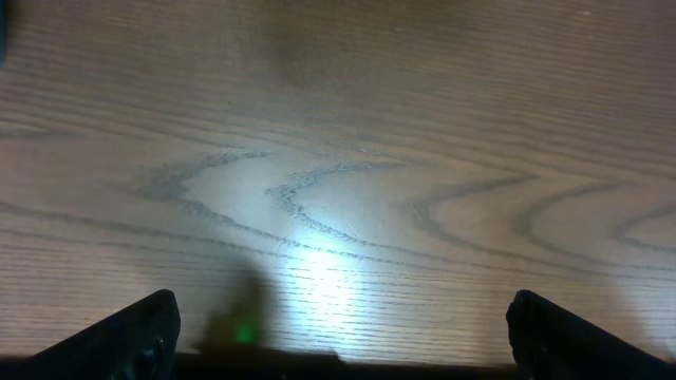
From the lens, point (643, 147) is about 293 mm away.
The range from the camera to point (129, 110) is 244 mm.
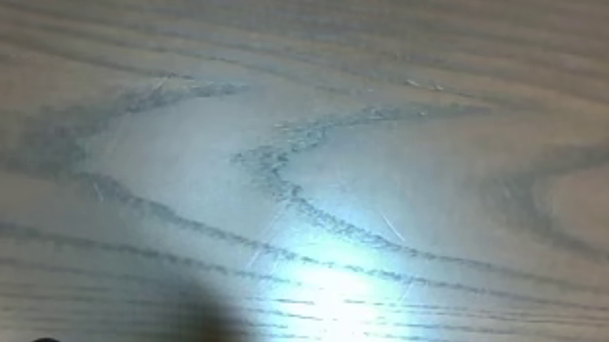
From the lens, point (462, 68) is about 263 mm away.
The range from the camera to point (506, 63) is 263 mm.
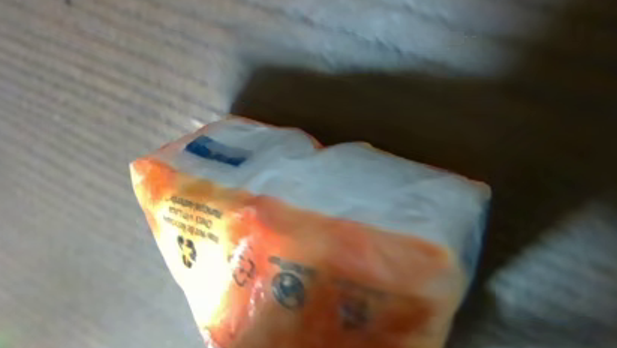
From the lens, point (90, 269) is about 139 mm away.
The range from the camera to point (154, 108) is 101 mm.
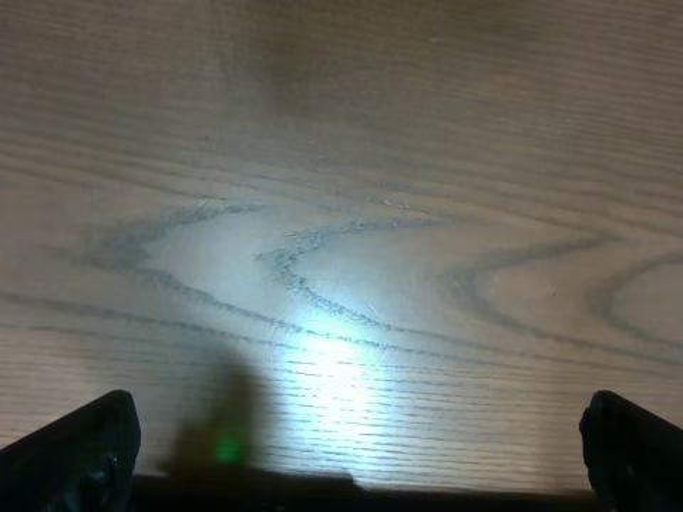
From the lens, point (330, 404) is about 304 mm away.
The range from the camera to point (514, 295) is 292 mm.
